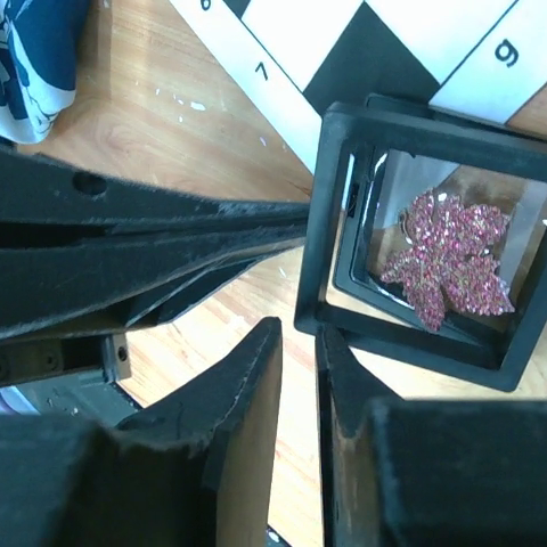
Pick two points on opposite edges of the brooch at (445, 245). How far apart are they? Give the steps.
Actual size ≈ 3.6 cm
Edges: (443, 192), (448, 312)
Size in pixels = sqrt((448 - 443)^2 + (312 - 192)^2) = 120 px
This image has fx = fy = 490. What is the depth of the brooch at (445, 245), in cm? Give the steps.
Depth = focal length * actual size / size in pixels = 490 * 3.6 / 120 = 14.7 cm
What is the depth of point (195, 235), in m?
0.15
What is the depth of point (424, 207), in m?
0.15
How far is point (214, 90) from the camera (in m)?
0.20
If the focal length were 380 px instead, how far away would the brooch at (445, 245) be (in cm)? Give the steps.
Depth = focal length * actual size / size in pixels = 380 * 3.6 / 120 = 11.4 cm
